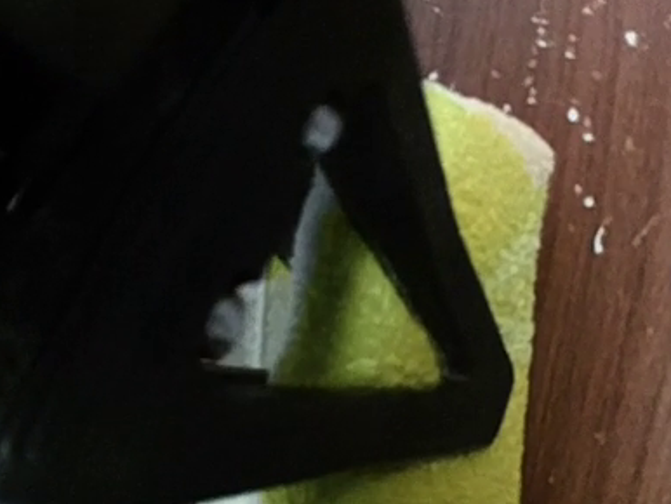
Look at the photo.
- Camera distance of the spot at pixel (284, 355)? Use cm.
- 8.6 centimetres.
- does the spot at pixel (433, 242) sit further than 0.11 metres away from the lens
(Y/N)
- N.
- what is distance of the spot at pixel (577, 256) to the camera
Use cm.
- 11.2 centimetres.
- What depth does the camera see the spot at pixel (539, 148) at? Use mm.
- 100 millimetres.
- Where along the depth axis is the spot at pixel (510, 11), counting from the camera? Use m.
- 0.135 metres.
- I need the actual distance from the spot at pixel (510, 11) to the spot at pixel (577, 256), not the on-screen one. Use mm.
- 67 millimetres.
